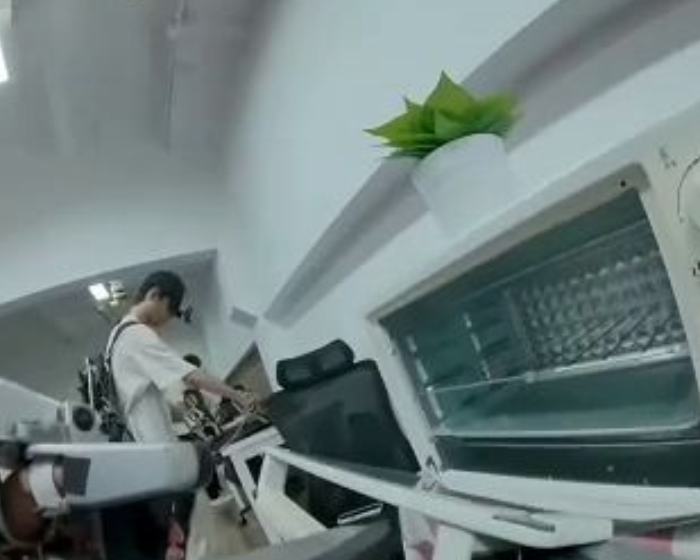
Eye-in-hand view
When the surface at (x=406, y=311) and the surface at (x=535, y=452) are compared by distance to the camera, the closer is the surface at (x=535, y=452).
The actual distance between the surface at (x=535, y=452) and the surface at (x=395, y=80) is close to 107.1 cm.
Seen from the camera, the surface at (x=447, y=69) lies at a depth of 82.8 cm.
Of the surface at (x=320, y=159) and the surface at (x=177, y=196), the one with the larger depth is the surface at (x=177, y=196).
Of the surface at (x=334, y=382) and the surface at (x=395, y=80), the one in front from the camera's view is the surface at (x=395, y=80).
